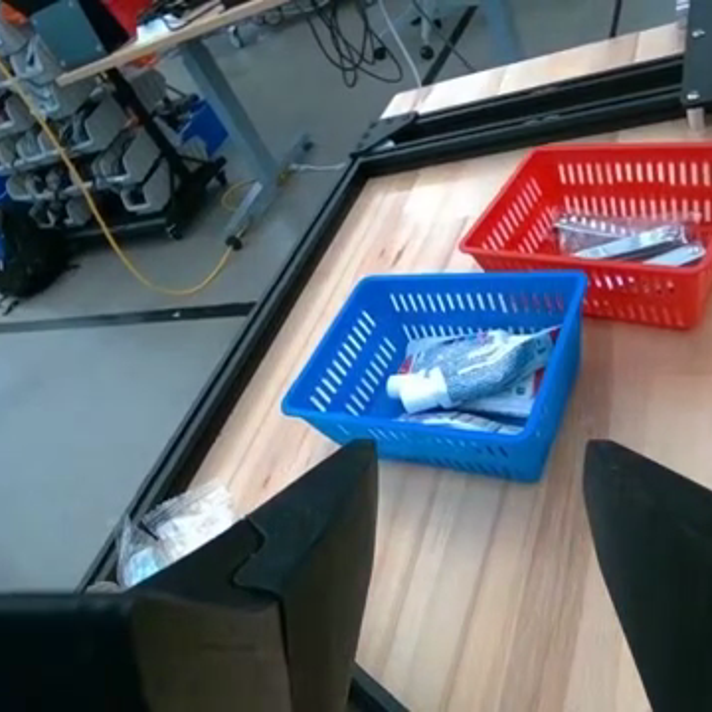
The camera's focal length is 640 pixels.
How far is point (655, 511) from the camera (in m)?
0.079
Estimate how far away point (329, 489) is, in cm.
8.5
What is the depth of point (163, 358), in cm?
231.3
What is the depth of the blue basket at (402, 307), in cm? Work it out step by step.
Actual span ~ 11.4 cm
Edges: (417, 461), (449, 276)
Apparent span = sqrt((449 - 417)**2 + (461 - 276)**2) = 188 px
Depth = focal length * actual span / apparent span = 640 * 11.4 / 188 = 38.8 cm
